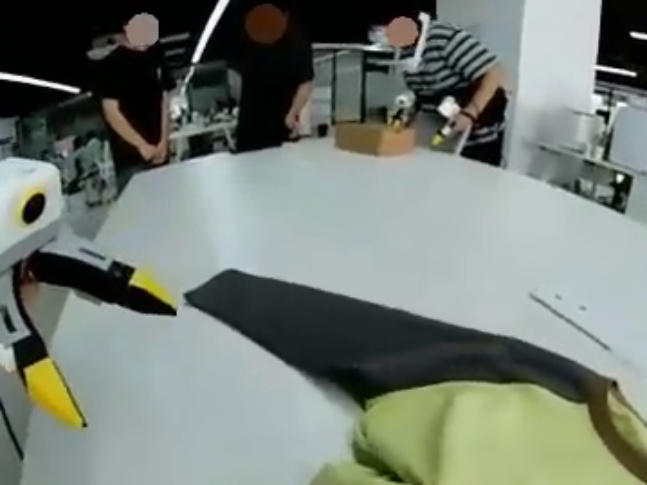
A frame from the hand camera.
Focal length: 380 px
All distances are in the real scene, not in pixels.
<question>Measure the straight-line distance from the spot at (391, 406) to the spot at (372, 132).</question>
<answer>122.4 cm</answer>
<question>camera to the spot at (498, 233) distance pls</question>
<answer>60.1 cm</answer>
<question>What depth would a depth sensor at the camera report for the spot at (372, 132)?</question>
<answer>135.1 cm</answer>
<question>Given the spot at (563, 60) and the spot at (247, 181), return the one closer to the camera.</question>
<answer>the spot at (247, 181)</answer>
